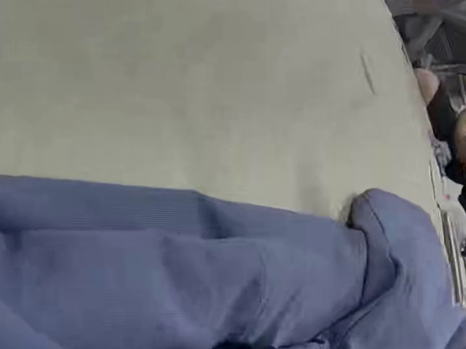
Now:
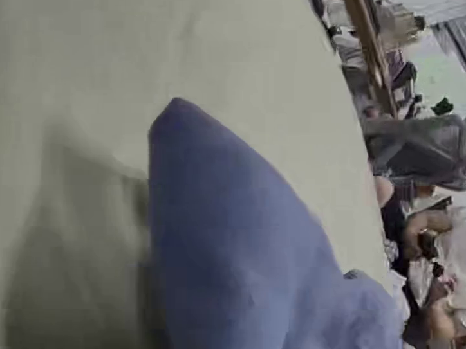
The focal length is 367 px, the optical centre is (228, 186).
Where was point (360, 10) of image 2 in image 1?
out of view
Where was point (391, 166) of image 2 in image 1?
[431, 51]
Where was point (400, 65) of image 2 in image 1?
out of view
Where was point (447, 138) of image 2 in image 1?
out of view
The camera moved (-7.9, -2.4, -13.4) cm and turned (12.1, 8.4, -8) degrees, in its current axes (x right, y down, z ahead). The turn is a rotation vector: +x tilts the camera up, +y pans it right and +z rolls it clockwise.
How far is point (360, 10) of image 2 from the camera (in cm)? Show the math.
Match in image 1: out of view, so can't triangulate
Estimated depth ~ 133.1 cm
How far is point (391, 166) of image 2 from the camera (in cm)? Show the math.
Match in image 1: (431, 51)
Lens distortion: too large to triangulate
Estimated depth ~ 162.6 cm
